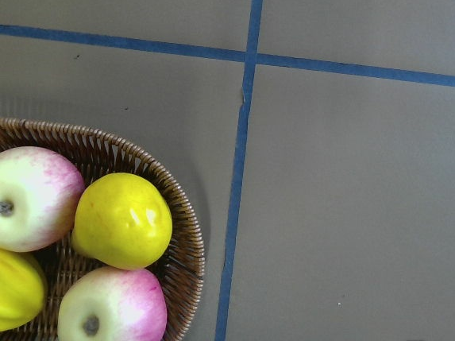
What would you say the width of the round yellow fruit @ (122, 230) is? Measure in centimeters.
Something like 7.2 centimeters.
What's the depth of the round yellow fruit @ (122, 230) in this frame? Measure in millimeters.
266 millimeters from the camera.
